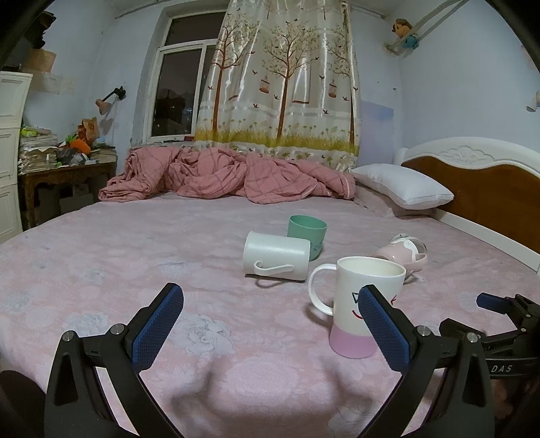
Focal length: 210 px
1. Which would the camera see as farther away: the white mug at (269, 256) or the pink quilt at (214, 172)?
the pink quilt
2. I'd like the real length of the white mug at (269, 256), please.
0.111 metres
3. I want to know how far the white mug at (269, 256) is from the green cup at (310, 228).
0.136 metres
